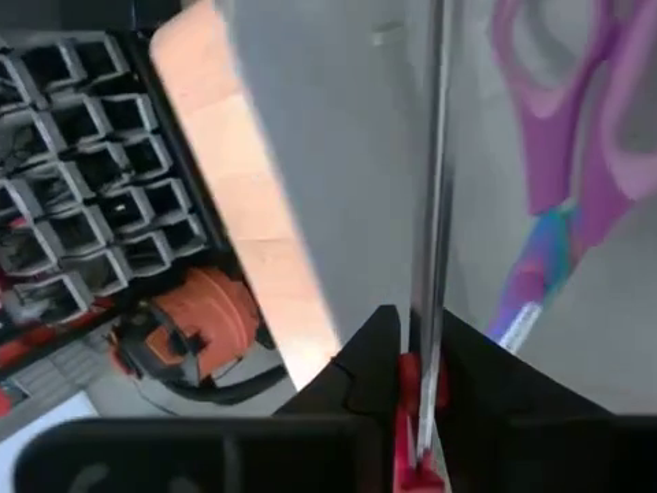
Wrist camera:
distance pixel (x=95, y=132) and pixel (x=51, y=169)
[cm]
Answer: 20.2 cm.
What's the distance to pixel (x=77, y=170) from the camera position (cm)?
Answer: 158.3 cm.
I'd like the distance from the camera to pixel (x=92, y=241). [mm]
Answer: 1621 mm.
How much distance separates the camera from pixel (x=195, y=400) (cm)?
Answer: 209.6 cm.
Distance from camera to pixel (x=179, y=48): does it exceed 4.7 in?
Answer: Yes.
